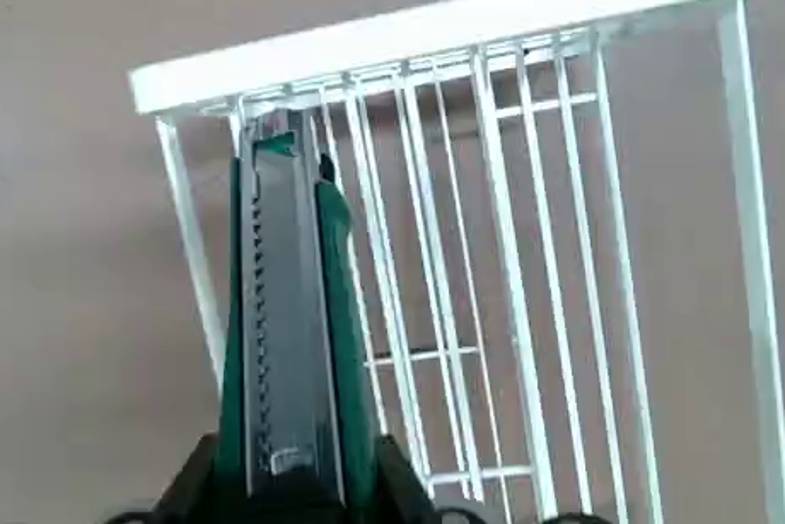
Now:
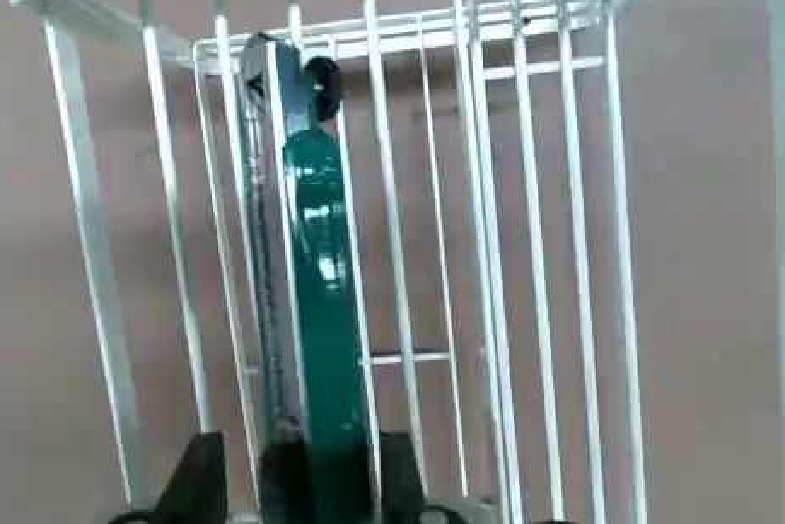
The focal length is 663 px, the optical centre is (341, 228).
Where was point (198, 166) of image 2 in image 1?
hidden
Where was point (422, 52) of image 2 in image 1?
[438, 86]
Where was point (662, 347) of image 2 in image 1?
[665, 326]
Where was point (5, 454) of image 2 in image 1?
[93, 459]
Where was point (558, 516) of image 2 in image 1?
[582, 479]
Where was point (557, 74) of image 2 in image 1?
[557, 94]
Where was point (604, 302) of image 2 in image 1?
[611, 290]
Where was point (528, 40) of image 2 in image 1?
[530, 72]
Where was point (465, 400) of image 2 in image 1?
[493, 383]
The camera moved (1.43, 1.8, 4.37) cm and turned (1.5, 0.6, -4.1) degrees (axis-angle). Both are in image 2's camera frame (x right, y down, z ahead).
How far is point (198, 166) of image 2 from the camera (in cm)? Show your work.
In image 1: hidden, so can't triangulate
Depth ≈ 32.1 cm
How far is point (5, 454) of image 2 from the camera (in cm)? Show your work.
In image 1: (93, 459)
Lens distortion: small
Without the rotation = (93, 459) rotated by (-1.5, -0.6, 4.1) degrees = (66, 461)
Disparity in x = 66 - 5 = 61 px
Pixels from centre = 66 - 341 = -275 px
Depth = (focal length × move right - pixels from centre × move ahead) / disparity = (663 × 1.43 - (-275) × 4.37) / 61 = (948.09 - (-1201.75)) / 61 = 2149.84 / 61 = 35.2 cm
